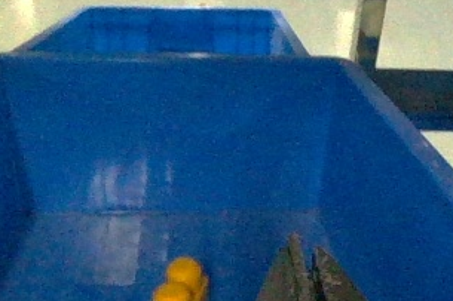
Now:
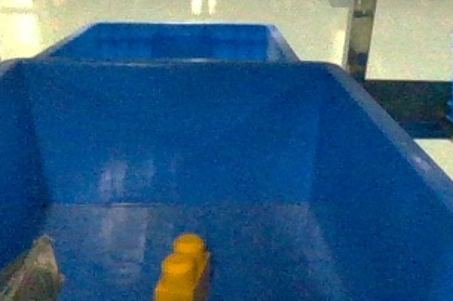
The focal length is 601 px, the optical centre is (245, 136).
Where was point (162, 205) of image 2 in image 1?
[157, 213]
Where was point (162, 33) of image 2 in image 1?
[159, 18]
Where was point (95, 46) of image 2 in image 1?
[87, 34]
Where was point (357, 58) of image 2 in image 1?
[367, 43]
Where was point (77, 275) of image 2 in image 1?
[62, 300]
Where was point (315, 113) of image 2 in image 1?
[325, 114]
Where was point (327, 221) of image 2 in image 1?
[338, 235]
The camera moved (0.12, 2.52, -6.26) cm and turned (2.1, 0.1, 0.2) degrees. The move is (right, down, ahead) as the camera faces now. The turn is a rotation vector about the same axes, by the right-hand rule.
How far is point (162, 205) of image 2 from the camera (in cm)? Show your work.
Same point in image 1: (157, 213)
Lens distortion: small
Corrected for the turn = (157, 213) rotated by (-2.1, -0.1, -0.2) degrees = (156, 236)
Shift in y = 236 - 205 = 31 px
Pixels from centre = 236 - 136 = 100 px
Depth = (focal length * move down - pixels from centre * move ahead) / shift = (601 * 2.52 - 100 * (-6.26)) / 31 = (1514.52 - (-626)) / 31 = 2140.52 / 31 = 69.0 cm
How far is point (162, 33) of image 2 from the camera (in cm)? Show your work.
Same point in image 1: (159, 18)
Lens distortion: small
Corrected for the turn = (159, 18) rotated by (-2.1, -0.1, -0.2) degrees = (158, 41)
Shift in y = 41 - 33 = 8 px, too small to triangulate
Depth: about 108.1 cm
